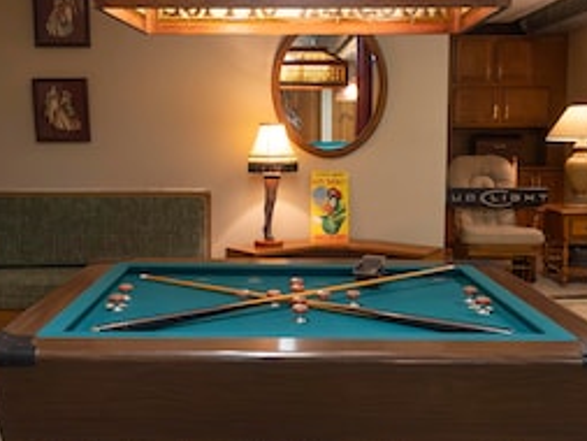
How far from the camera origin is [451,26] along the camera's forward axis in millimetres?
2329

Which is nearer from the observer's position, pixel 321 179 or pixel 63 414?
pixel 63 414

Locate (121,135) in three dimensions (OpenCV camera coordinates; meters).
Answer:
(-1.11, -0.55, 4.31)

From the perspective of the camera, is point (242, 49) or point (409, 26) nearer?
point (409, 26)

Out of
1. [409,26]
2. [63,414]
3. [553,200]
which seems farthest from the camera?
[553,200]

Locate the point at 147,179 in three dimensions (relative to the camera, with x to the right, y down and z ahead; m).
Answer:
(-0.95, -0.27, 4.35)

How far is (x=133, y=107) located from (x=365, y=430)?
10.4ft

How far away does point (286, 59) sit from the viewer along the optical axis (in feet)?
14.0

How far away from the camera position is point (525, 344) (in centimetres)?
166

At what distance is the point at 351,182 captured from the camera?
438 cm

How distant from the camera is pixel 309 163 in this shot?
437cm

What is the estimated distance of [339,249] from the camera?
13.0 feet

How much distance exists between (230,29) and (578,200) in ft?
17.4

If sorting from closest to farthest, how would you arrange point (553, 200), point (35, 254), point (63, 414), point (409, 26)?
point (63, 414)
point (409, 26)
point (35, 254)
point (553, 200)

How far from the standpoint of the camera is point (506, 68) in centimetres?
698

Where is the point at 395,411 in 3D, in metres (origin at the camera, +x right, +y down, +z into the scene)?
(0.23, 0.43, 1.61)

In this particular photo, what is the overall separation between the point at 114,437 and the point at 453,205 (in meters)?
4.54

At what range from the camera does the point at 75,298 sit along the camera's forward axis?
211cm

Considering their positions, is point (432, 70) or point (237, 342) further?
point (432, 70)

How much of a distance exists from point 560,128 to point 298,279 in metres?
4.35

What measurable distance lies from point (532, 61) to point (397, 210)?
11.5ft

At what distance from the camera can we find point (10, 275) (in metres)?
3.82

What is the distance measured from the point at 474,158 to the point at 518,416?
5204 millimetres
